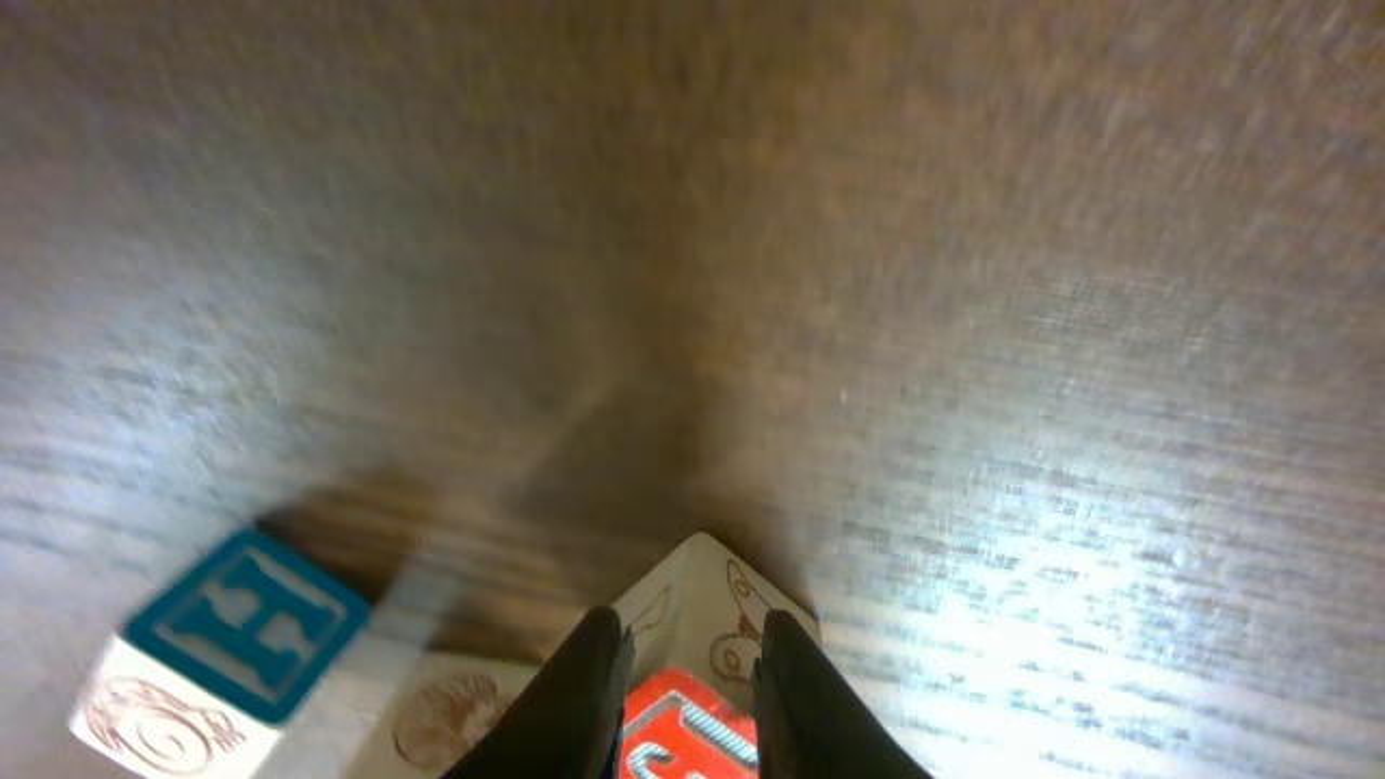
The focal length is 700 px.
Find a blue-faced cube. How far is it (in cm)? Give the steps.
Location: (219, 658)
Endpoints: (142, 610), (289, 718)
Span in the image = √((289 - 142)² + (718 - 610)²) = 182 px
Physical span ≈ 2.9 cm
Distance from the camera = focal length · physical span / span in the image = 700 · 2.9 / 182 = 11.2 cm
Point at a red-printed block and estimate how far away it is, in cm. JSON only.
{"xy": [689, 736], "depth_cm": 9.5}
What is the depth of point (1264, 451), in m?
0.102
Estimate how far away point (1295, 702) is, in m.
0.118
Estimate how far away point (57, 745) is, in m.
0.174
